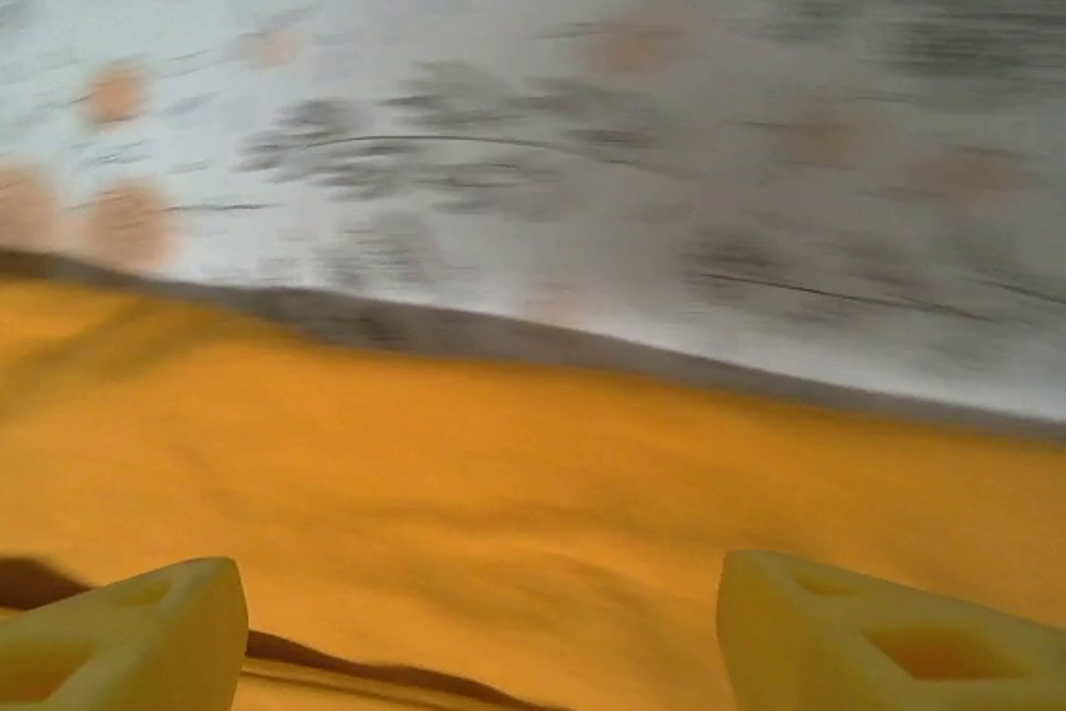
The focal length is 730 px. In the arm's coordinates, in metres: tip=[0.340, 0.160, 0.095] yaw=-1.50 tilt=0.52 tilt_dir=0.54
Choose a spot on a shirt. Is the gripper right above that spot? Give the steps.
Shirt: pixel (469, 497)
Where the gripper would land: (559, 475)
Offset right in the image ~ -0.022 m
Offset up in the image ~ -0.006 m
Image right, in the arm's axes = (cos(yaw), sin(yaw)) = (cos(-1.50), sin(-1.50)) = (0.071, -0.997)
Image up, in the arm's axes = (-sin(yaw), cos(yaw)) = (0.997, 0.071)
Move = offset right * image right + offset up * image up = -0.022 * (0.071, -0.997) + (-0.006) * (0.997, 0.071) = (-0.008, 0.022) m
New position = tip + move = (0.340, 0.160) + (-0.008, 0.022) = (0.332, 0.182) m
Distance to move = sqrt((-0.008)**2 + 0.022**2) = 0.023 m
Lined up (within 0.02 m)? 0.023 >= 0.02, so no
